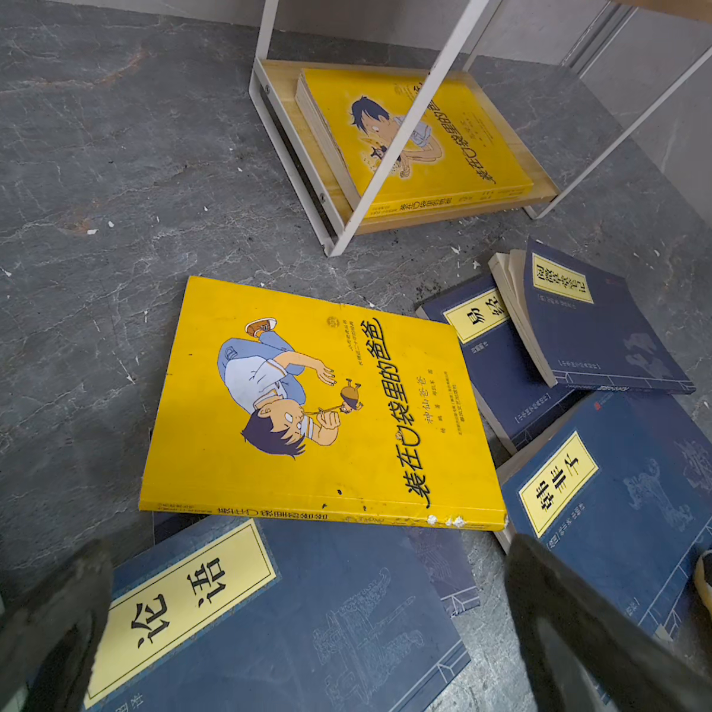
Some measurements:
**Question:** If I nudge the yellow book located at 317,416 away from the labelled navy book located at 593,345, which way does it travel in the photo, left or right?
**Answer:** left

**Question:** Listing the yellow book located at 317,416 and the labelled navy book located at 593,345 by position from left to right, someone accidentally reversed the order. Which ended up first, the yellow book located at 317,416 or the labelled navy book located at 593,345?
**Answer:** the labelled navy book

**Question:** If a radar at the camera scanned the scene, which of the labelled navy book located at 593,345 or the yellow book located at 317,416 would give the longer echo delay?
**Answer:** the labelled navy book

